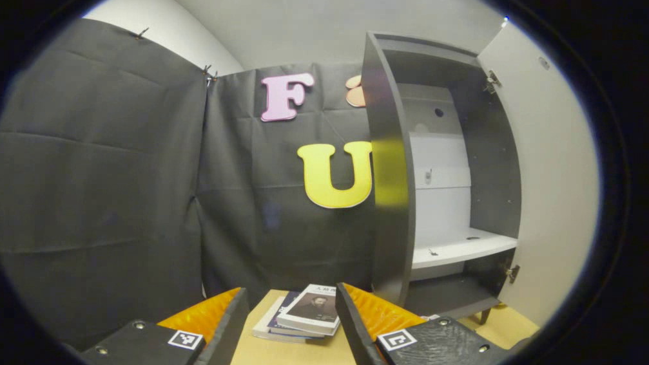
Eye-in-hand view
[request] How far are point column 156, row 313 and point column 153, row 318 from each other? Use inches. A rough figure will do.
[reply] ~1 inch
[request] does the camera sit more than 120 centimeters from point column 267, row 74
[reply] no
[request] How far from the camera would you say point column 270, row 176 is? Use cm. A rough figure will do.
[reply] ~49 centimeters
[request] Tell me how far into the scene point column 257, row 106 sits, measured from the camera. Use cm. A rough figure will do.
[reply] ~54 centimeters
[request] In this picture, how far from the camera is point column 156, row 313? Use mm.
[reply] ~248 millimeters
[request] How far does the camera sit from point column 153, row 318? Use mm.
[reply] ~232 millimeters
